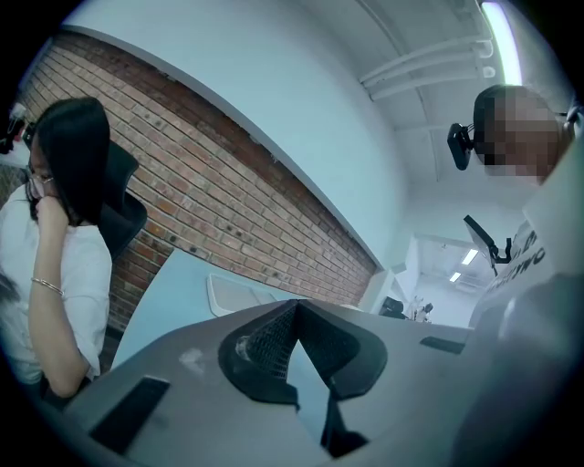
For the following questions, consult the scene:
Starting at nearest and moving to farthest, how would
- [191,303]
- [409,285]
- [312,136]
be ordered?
[191,303] → [312,136] → [409,285]

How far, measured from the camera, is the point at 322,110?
2.338 feet

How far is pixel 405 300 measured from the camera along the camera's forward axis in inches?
136.50

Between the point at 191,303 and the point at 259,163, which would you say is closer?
the point at 191,303

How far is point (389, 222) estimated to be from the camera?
1.529 metres

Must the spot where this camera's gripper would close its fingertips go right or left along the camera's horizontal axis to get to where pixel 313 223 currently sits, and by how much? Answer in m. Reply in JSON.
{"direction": "right", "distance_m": 0.135}

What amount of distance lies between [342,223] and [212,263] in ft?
3.154

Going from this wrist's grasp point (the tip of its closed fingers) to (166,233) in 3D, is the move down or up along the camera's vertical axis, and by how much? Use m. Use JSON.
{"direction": "up", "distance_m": 0.054}

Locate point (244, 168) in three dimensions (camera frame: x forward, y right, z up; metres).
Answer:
(0.673, -0.267, 0.347)

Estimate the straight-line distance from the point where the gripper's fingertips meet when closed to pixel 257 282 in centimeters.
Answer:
78.9

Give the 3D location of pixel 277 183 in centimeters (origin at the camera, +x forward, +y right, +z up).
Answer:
(79.9, -9.8, 29.7)

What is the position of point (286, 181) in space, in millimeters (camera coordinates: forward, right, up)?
(825, -50, 324)

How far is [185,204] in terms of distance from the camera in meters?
0.548

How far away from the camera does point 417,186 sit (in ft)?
6.168

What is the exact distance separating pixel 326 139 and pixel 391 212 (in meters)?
1.354

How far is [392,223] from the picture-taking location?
5.327ft

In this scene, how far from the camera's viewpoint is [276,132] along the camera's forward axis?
595 mm

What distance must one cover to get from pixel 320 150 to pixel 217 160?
0.588m

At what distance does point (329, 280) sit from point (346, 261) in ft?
0.895

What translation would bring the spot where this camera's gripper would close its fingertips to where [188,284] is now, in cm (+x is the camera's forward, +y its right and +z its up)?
(26.6, -35.7, -11.6)

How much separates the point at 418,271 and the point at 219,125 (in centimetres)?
574.2

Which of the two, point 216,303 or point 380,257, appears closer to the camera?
point 216,303

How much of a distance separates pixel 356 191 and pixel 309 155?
518mm

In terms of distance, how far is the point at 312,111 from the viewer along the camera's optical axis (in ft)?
2.215

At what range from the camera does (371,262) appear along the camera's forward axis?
1.718 metres

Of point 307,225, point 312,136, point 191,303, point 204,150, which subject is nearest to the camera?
point 191,303

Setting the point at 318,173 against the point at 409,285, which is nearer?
the point at 318,173
